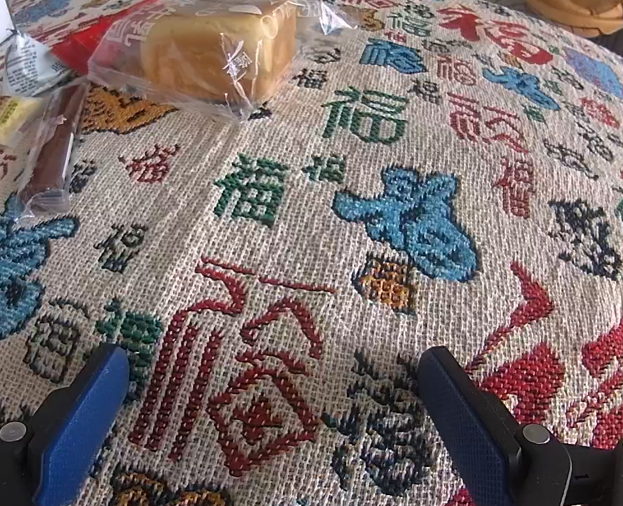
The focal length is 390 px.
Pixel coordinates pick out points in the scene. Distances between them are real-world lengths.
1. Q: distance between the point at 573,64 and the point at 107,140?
Around 40.4 centimeters
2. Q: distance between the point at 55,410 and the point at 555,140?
Around 26.9 centimeters
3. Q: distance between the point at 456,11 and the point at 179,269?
Around 36.9 centimeters
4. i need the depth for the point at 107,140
Around 17.5 centimeters
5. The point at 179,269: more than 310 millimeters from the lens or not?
No
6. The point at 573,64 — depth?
Around 29.2 centimeters
